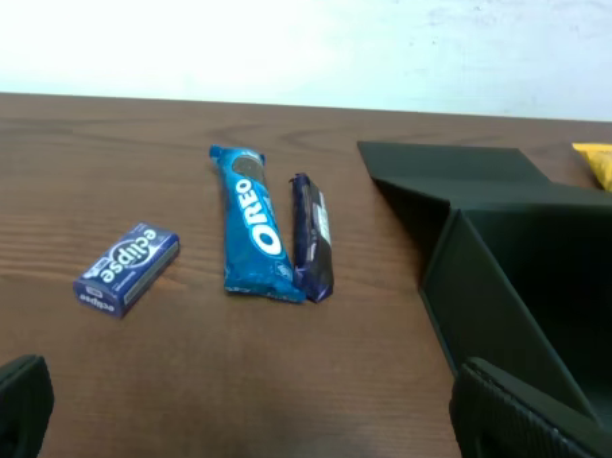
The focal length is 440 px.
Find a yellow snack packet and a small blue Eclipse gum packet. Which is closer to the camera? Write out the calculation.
Yellow snack packet: at (600, 152), depth ≈ 48.7 cm
Small blue Eclipse gum packet: at (117, 279), depth ≈ 29.7 cm
Compare the depths: 29.7 < 48.7
Closer to the camera: small blue Eclipse gum packet
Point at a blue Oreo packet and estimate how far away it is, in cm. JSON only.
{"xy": [259, 271], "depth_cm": 30.0}
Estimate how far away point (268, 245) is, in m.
0.31
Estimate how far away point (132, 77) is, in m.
0.60
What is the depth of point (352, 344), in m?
0.29
